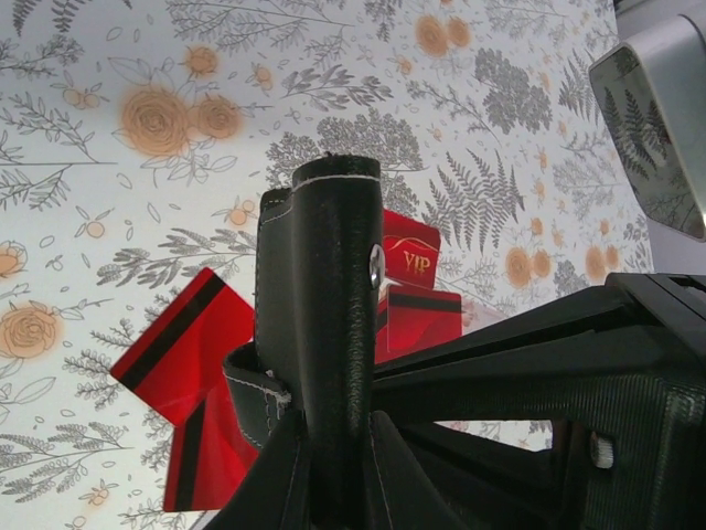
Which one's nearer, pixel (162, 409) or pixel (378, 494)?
Pixel (378, 494)
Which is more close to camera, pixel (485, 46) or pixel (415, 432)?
Pixel (415, 432)
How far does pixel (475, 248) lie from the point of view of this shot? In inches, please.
~17.9 inches
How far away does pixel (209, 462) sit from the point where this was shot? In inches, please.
~11.4 inches
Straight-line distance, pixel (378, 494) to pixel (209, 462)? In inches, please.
~10.3 inches
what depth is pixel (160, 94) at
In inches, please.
~11.6 inches
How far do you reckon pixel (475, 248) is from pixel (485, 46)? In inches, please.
~8.4 inches
